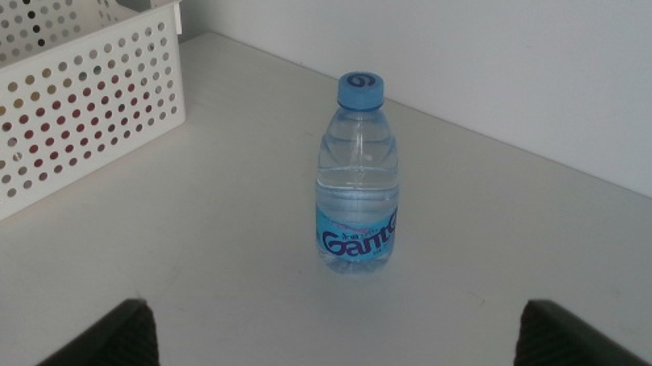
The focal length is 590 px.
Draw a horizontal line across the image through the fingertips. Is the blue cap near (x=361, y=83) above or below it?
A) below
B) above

B

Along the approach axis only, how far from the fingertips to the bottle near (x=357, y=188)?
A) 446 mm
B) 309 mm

B

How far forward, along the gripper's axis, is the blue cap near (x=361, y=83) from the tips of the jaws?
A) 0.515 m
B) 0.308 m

B

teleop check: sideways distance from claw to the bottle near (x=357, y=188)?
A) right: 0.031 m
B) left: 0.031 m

A

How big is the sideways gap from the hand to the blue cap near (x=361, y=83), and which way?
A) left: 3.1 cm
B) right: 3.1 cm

B

